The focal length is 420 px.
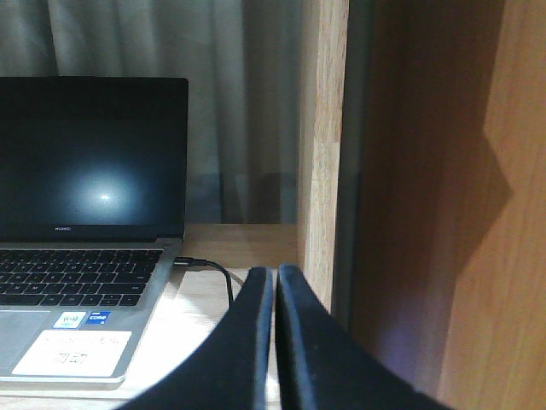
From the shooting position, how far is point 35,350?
1.169 ft

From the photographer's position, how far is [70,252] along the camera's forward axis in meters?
0.519

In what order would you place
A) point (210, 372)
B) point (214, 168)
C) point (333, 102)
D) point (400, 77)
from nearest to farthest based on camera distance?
1. point (210, 372)
2. point (333, 102)
3. point (400, 77)
4. point (214, 168)

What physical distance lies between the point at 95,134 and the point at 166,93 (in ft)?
0.345

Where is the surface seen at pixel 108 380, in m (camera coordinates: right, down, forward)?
(-0.127, 0.145, 0.327)

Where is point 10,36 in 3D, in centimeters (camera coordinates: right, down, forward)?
(-38.2, -22.5, 61.5)

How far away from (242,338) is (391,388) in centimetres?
2.8

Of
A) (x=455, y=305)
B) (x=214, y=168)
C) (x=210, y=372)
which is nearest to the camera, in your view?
(x=210, y=372)

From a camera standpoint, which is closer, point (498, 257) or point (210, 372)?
point (210, 372)

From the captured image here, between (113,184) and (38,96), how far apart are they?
0.485ft

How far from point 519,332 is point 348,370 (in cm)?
31.2

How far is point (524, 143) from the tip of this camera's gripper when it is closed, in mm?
282

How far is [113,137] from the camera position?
543mm

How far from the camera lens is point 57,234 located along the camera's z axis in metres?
0.536

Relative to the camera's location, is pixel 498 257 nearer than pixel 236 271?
Yes

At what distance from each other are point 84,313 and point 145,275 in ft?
0.259

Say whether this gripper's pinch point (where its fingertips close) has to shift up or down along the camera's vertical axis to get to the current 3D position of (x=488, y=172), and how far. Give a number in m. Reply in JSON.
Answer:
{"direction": "up", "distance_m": 0.047}

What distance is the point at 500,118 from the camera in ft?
1.128

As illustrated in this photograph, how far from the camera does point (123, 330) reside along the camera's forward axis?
381 mm

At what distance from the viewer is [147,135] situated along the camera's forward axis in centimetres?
54.9

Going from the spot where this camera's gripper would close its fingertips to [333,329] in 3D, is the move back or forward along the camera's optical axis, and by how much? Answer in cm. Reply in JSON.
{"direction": "back", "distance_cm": 3.5}

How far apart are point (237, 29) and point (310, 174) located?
43.2 cm

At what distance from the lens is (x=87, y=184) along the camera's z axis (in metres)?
0.538

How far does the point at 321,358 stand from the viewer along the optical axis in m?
0.074

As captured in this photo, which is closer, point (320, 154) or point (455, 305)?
point (320, 154)

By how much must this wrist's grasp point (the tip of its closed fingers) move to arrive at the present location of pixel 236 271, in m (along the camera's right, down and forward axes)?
(-0.045, 0.065, 0.385)

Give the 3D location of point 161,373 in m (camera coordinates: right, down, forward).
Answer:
(-0.092, 0.149, 0.348)
